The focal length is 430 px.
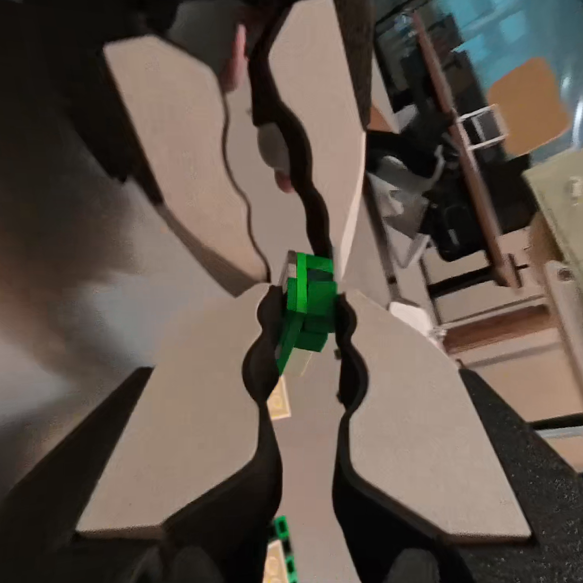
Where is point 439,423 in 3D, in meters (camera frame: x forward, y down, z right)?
(0.077, 0.025, 0.028)

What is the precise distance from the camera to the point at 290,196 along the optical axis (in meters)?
0.35

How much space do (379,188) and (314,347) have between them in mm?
501

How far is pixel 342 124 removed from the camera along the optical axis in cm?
14.7

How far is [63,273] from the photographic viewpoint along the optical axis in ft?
0.52

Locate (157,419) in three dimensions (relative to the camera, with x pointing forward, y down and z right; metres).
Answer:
(0.080, 0.025, -0.025)

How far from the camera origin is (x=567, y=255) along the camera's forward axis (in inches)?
15.39

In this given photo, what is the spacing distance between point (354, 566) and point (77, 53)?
27.4cm

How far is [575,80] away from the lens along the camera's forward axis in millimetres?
3692

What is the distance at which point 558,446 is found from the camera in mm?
3206

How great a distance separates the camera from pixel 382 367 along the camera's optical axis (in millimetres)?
93

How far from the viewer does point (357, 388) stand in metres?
0.09

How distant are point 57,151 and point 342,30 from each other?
116 millimetres

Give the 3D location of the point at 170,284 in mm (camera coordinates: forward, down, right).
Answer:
(200, -2, -54)

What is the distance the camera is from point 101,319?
16.3cm

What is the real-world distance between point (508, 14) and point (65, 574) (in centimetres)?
520.0
